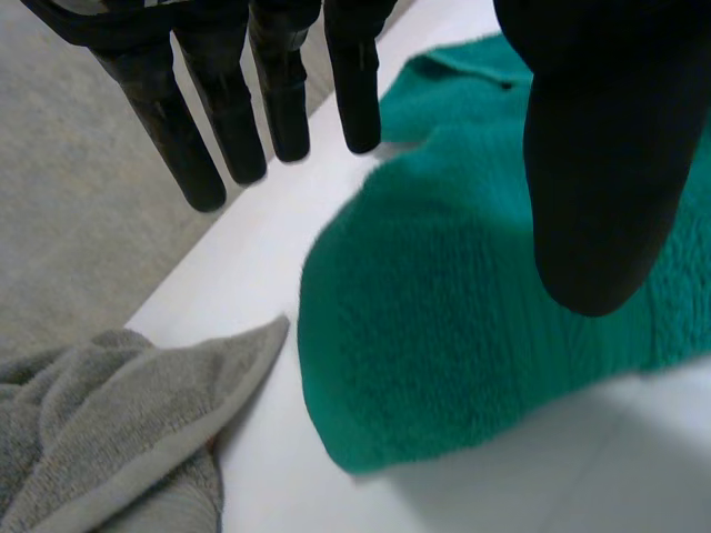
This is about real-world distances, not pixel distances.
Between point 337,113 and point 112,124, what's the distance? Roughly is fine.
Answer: 265 mm
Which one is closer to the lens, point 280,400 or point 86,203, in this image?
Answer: point 280,400
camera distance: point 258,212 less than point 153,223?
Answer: yes
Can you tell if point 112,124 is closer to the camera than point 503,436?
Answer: no
